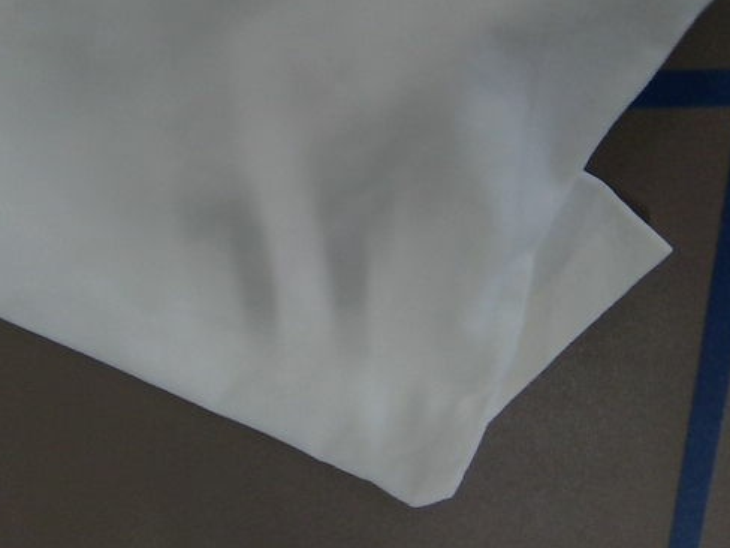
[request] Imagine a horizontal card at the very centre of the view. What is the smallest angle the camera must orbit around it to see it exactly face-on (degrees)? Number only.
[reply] 22
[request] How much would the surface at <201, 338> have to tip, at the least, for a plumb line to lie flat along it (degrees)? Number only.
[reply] 90
